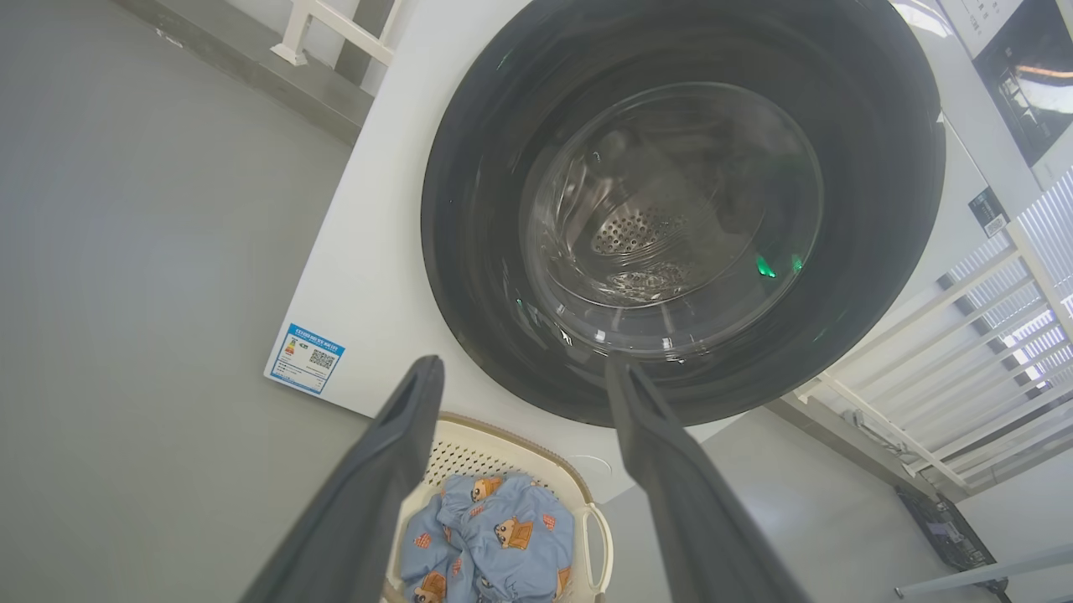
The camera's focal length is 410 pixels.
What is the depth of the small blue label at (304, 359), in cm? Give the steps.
Actual size ≈ 6.6 cm
Opposite edges: (280, 348), (331, 372)
Size in pixels = √((331 - 280)² + (372 - 348)²) = 56 px
Depth = focal length · actual size / size in pixels = 410 · 6.6 / 56 = 48.3 cm
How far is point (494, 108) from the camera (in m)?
0.314
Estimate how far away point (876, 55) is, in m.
0.287
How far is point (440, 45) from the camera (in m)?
0.308
